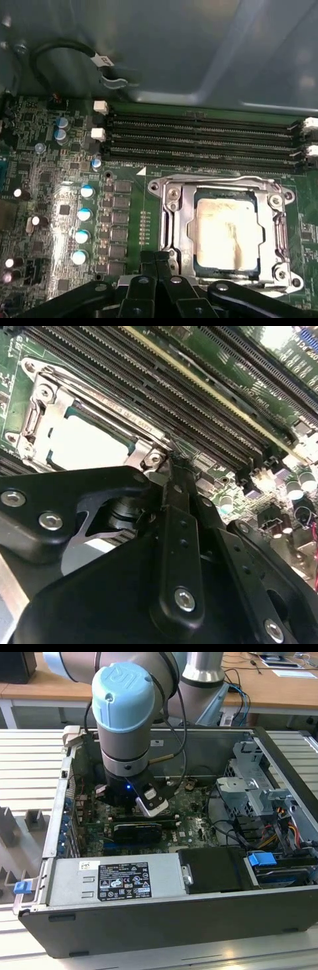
Question: Estimate the distance from the camera to the cpu cover seen at (181,222).
Answer: About 6.7 inches

Question: What's the depth to the green motherboard seen at (59,199)?
Answer: About 6.7 inches

Question: Guess how far the surface at (68,255) is from the lens.
Answer: About 6.4 inches

Question: How long would a straight line from the cpu cover seen at (181,222) to the surface at (189,168) be?
Answer: About 1.5 inches

Question: The surface at (176,114) vs the surface at (284,46), which is nearer the lens?
Answer: The surface at (284,46)

Question: Which sits closer to the camera, the surface at (207,93) or the surface at (285,25), in this frame?
Answer: The surface at (285,25)

Question: the surface at (189,168) vs the surface at (95,300), which is further away
Answer: The surface at (189,168)

